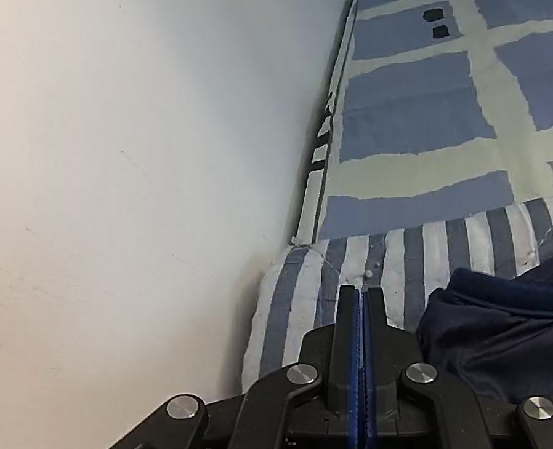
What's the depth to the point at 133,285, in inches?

About 6.0 in.

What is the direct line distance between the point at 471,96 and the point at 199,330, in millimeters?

About 240 mm.

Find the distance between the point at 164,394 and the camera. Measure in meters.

About 0.154 m.

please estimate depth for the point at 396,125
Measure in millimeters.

About 261 mm.

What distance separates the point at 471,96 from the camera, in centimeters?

About 24.1 cm.

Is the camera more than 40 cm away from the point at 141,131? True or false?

False.

